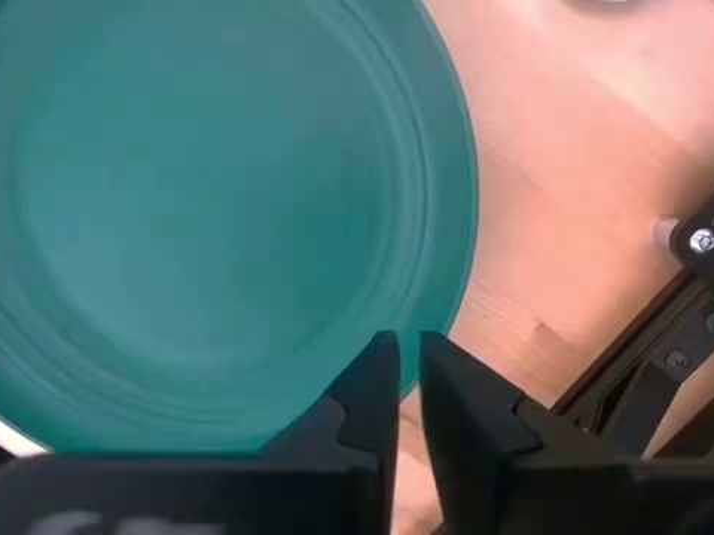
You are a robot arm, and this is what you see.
Looking through the camera, the point at (365, 127) is about 197 millimetres away.
The camera sees the point at (655, 225) at a depth of 200 millimetres.
The distance between the lens and the point at (701, 113) is 186 millimetres.
The point at (267, 121) sits 202 millimetres from the camera.
The point at (70, 440) appears at a camera distance of 223 millimetres.
From where the picture was taken, the point at (159, 330) is about 231 millimetres away.
The real-world distance between the point at (267, 121) and the point at (159, 330) is approximately 112 millimetres.
